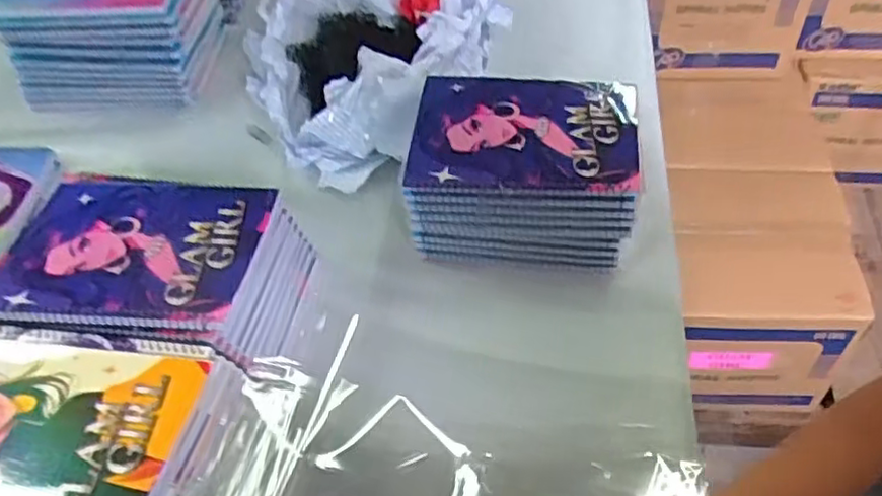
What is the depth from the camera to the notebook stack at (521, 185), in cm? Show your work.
Edges: (402, 178), (641, 178)
True span across the line of sight ≈ 22.5 cm
Apparent span = 641 − 402 = 239 px
Focal length ≈ 660 px
Depth = focal length × true span / apparent span = 660 × 22.5 / 239 = 62.1 cm
